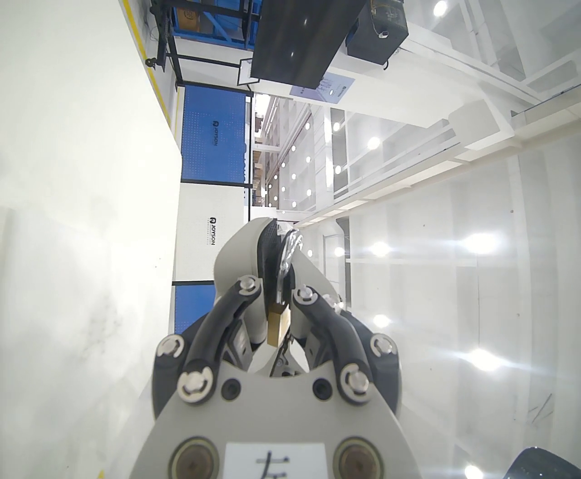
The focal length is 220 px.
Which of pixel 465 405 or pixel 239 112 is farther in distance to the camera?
pixel 465 405

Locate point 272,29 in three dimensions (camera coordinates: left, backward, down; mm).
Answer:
(94, -1886, -1929)

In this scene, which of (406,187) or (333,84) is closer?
(333,84)

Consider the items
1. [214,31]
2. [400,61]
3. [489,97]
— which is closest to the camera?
[214,31]

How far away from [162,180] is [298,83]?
9.008 feet

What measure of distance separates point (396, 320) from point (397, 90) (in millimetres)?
6263

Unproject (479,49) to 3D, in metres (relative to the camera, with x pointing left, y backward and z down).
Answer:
(-3.682, -3.553, -3.545)

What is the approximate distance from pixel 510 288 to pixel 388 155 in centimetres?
438.4

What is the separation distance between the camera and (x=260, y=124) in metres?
7.735

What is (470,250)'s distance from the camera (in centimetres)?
515.4

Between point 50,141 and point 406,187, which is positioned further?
point 406,187

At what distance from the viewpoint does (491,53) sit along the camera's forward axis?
135.03 inches

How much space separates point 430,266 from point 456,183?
7.627ft

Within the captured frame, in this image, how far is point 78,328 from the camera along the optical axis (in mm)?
210

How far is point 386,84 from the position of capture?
3.136 m

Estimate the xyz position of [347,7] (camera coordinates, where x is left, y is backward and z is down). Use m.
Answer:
(-0.537, -1.643, -1.910)

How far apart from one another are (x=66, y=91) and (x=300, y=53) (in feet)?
8.790

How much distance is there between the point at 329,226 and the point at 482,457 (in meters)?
7.904

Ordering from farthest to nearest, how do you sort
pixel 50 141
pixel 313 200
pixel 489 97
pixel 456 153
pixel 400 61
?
pixel 313 200
pixel 456 153
pixel 489 97
pixel 400 61
pixel 50 141

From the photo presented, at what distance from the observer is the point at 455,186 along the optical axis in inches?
212.18

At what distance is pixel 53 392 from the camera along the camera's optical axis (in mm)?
172

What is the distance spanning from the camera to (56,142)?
0.168m

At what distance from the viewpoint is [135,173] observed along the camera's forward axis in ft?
1.111
